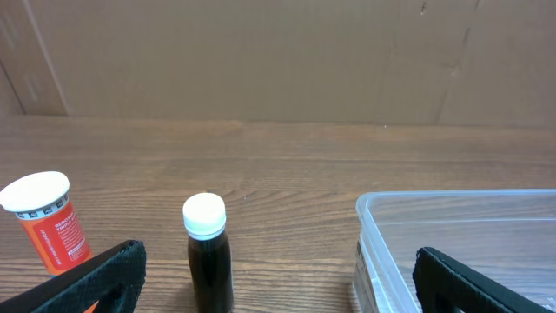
<question>Which direction, left or right, do you sweep the white cap at (203,205) to get it farther from the gripper, as the camera sees it?</question>
<answer>left</answer>
<question>If a vertical line through the gripper splits the frame and I delete the piece holding the white cap at (203,205), is it the right or left piece that gets deleted?</question>
<answer>left</answer>
